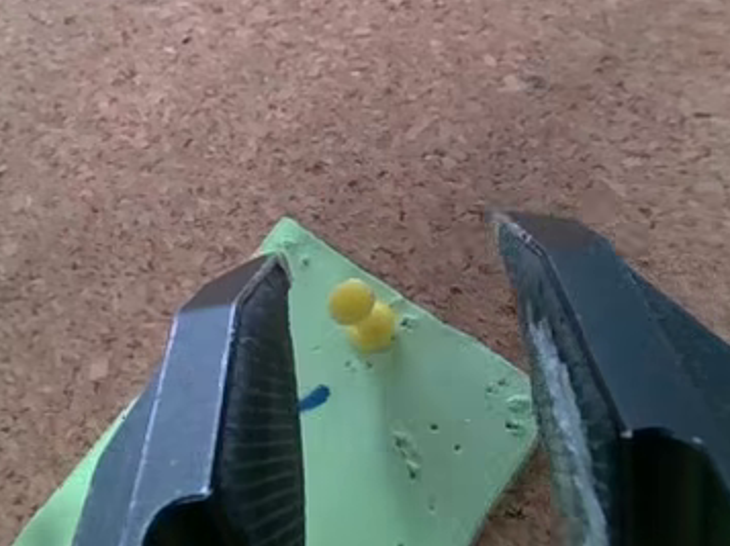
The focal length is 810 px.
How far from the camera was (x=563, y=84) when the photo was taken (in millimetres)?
146

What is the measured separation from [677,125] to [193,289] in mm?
87

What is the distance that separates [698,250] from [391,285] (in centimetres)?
4.9

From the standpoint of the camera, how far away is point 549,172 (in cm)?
13.9

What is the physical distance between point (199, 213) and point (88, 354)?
0.03m

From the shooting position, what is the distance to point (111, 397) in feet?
0.41

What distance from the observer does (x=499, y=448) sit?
11.9 cm

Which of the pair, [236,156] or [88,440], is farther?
[236,156]

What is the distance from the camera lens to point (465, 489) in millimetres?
117

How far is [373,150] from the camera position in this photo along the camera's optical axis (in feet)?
0.47

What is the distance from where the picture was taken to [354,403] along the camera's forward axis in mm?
123

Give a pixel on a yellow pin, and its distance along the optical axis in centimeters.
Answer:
(362, 315), 11.9 centimeters

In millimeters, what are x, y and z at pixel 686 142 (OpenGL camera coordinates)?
(55, 22, -140)

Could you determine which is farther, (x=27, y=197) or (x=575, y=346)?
(x=27, y=197)

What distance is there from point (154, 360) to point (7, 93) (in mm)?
67

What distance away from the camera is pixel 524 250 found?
3.60 inches

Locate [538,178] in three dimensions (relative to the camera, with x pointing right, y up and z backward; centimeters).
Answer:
(2.9, 1.6, -13.8)
